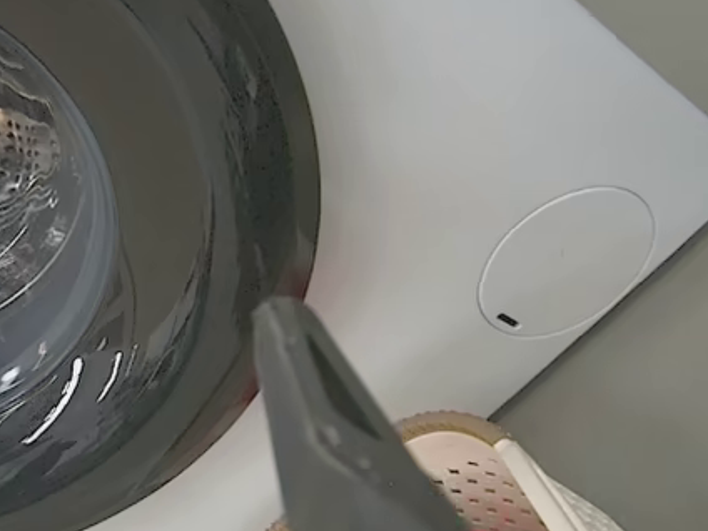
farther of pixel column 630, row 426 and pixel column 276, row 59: pixel column 630, row 426
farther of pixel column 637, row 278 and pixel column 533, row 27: pixel column 637, row 278
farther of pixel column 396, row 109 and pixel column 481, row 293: pixel column 481, row 293
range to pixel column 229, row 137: 346 mm
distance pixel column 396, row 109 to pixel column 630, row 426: 271 mm
